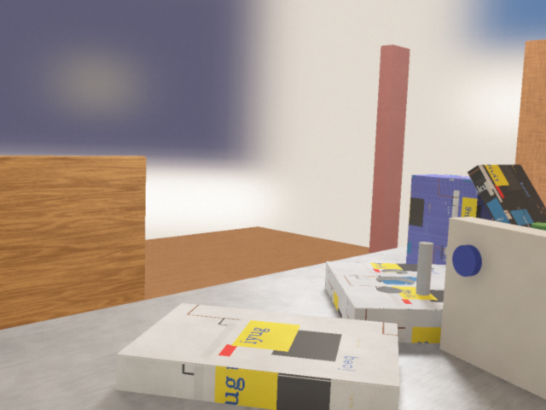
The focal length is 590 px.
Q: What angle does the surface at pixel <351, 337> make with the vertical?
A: 90°.
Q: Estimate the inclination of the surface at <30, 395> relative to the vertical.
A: 90°.
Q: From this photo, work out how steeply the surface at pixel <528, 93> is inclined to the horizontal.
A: 90°.
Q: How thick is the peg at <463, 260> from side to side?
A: 2.6cm.
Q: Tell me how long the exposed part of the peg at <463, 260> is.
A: 0.7cm.
